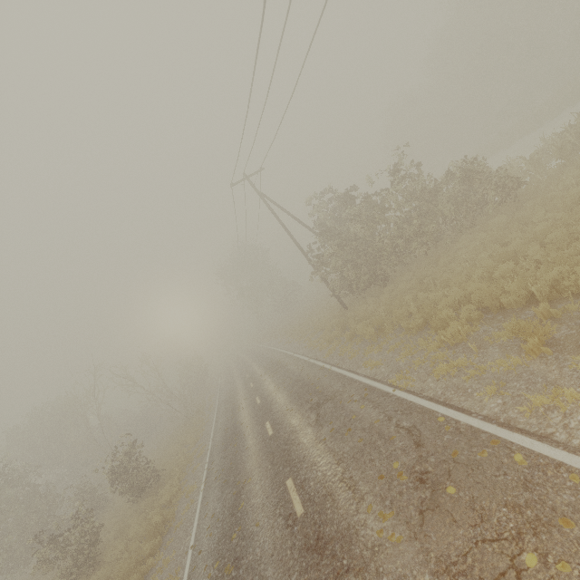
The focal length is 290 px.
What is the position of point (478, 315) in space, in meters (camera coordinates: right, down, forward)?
(5.33, 0.73, 8.19)

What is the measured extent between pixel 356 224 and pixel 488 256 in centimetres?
724

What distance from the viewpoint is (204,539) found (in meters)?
8.48

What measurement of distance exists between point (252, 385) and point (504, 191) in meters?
18.9

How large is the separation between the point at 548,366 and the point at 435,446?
2.55m

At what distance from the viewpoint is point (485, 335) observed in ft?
24.3

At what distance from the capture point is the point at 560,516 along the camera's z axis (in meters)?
3.35

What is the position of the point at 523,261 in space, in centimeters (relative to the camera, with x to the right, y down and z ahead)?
(753, -92, 935)

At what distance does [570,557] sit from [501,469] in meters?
1.25

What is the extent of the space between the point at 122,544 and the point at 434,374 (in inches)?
584

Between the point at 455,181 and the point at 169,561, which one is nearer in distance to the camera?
the point at 169,561

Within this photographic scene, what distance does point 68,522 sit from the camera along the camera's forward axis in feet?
67.3

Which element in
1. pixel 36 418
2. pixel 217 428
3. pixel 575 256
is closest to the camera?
pixel 575 256

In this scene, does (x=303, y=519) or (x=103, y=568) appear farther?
(x=103, y=568)

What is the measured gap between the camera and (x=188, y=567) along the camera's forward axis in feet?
26.1

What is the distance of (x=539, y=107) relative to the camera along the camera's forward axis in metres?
29.2

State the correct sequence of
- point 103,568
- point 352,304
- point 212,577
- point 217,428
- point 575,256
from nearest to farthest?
point 212,577 → point 575,256 → point 103,568 → point 217,428 → point 352,304

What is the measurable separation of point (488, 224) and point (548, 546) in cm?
1322

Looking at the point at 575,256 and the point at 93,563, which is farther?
the point at 93,563

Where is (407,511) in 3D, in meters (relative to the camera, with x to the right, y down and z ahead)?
(1.89, 3.56, 4.66)

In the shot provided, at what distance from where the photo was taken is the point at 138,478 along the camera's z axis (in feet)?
54.5

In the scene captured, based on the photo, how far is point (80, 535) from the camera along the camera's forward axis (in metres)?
12.9

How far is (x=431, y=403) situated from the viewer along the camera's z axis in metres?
6.49
